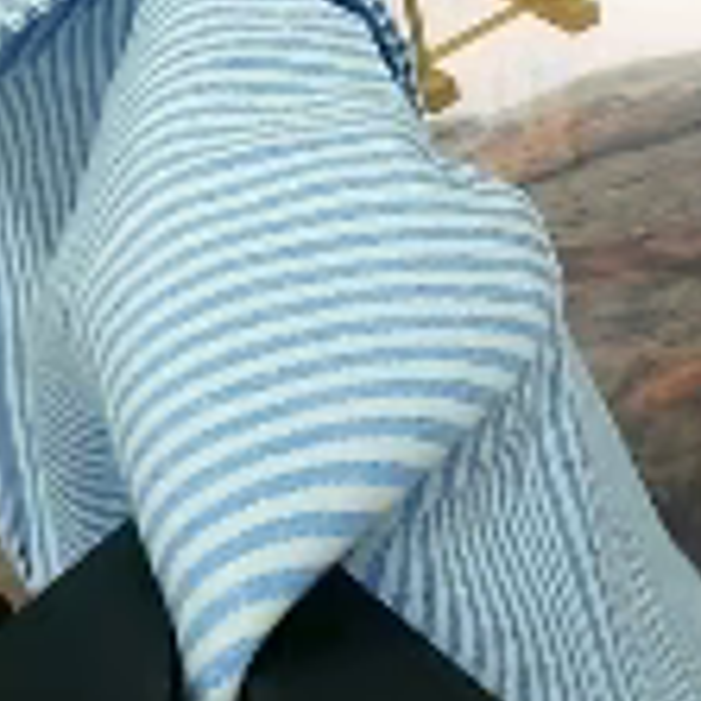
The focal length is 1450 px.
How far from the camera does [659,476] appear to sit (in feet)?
2.00

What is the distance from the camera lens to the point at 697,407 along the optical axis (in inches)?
25.04

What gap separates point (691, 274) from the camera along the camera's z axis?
69.9 cm

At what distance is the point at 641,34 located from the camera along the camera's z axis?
2.839 feet

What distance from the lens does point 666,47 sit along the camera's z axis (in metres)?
0.85

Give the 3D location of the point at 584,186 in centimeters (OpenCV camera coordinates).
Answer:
(12.0, -8.5, 76.8)

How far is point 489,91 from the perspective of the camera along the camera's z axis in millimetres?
850

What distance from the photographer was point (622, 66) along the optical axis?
2.769 ft

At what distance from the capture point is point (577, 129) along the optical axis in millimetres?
806

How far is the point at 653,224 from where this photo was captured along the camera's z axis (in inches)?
28.83
